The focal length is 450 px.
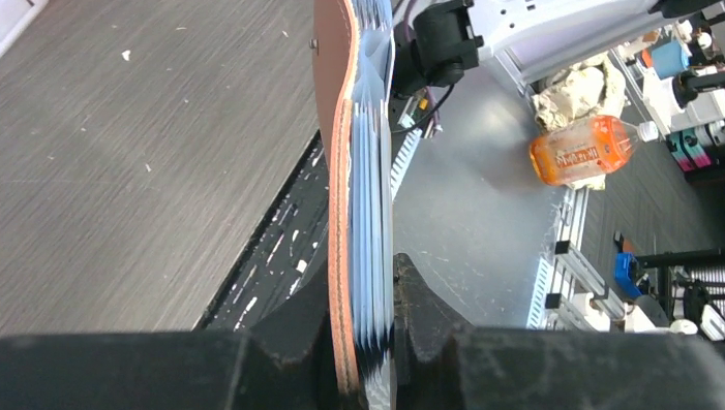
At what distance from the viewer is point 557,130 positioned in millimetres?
810

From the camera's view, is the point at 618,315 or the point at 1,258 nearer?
the point at 1,258

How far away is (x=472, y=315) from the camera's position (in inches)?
25.31

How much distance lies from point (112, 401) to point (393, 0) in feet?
2.368

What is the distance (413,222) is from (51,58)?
426mm

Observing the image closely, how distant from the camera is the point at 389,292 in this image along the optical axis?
98 mm

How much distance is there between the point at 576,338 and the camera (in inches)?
1.32

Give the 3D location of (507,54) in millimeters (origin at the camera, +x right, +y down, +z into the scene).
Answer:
(282, -294, 859)

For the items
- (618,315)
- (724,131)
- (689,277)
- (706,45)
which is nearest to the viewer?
(618,315)

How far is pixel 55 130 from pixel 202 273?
0.167 metres

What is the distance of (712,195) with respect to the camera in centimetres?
466.2

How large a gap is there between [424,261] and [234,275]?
26.7 centimetres

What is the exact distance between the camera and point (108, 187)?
380mm

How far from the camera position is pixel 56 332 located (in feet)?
1.159

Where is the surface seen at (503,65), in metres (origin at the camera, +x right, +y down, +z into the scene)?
(0.269, -0.267, 0.844)

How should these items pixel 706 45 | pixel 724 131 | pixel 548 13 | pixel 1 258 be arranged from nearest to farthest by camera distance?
1. pixel 1 258
2. pixel 548 13
3. pixel 706 45
4. pixel 724 131

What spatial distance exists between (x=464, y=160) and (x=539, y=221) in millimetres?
223

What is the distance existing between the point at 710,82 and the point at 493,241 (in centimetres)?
98.1

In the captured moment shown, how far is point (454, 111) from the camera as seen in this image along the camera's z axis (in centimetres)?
71.5

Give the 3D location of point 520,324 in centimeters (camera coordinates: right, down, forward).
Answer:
(25.7, 19.4, 71.7)

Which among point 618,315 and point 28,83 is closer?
point 28,83

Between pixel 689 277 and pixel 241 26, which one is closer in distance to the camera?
pixel 241 26

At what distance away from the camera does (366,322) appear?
0.088 metres
